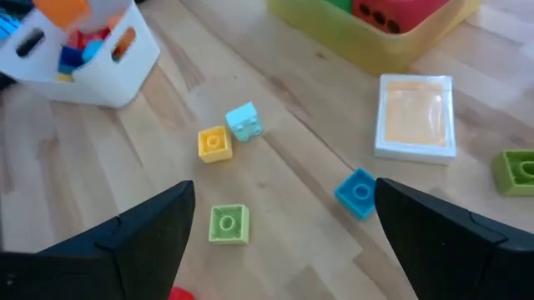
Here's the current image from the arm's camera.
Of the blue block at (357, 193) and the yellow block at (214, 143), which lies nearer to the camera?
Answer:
blue block
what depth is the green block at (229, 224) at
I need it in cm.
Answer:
25.2
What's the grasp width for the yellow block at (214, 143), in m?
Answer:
0.036
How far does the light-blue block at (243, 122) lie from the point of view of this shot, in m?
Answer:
0.287
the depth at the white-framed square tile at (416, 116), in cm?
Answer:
25.5
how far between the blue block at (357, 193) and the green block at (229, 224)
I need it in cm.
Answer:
11.9
